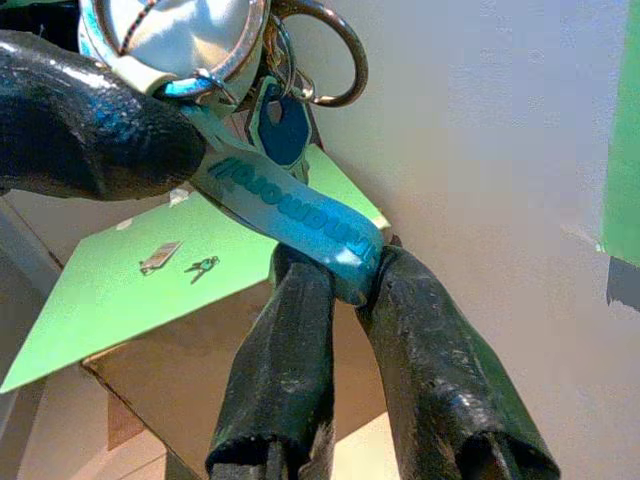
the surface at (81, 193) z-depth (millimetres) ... 73
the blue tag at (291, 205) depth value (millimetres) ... 94
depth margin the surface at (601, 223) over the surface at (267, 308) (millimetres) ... 210
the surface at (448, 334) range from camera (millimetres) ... 64
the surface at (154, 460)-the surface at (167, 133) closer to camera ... surface at (167, 133)
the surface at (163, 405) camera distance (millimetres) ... 624
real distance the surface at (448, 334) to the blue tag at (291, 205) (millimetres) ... 46
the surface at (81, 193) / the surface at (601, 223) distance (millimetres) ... 324
